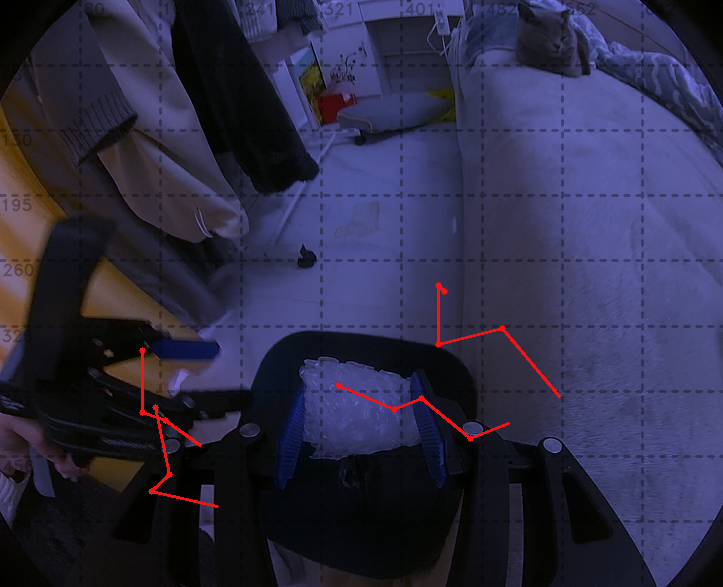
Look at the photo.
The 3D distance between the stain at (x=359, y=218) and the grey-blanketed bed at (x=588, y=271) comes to 0.71 meters.
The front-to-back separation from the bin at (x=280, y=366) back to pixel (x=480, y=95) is 0.09 meters.
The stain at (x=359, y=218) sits 0.77 meters from the camera.
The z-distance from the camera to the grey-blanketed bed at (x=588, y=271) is 0.11 meters.
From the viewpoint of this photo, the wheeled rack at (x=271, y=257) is 0.71 meters away.
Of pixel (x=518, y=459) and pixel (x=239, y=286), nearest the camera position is pixel (x=518, y=459).
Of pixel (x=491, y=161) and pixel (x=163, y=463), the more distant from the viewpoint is pixel (x=491, y=161).
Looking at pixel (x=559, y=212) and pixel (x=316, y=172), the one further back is pixel (x=316, y=172).
